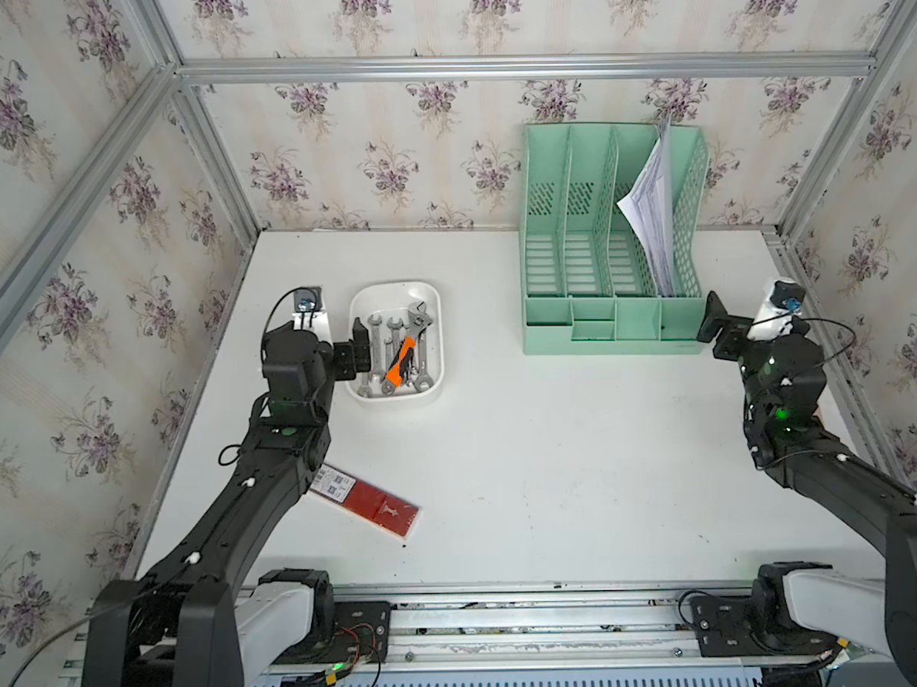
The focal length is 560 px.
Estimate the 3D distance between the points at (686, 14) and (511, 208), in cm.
49.6
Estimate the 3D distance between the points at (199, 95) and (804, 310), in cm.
121.7
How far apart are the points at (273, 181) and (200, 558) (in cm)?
86.6
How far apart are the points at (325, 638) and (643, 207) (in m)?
0.737
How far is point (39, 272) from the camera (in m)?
0.653
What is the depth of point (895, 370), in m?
0.963
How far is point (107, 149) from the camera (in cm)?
79.1
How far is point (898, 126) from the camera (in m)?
0.956
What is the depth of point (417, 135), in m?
1.094
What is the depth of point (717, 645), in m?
0.736
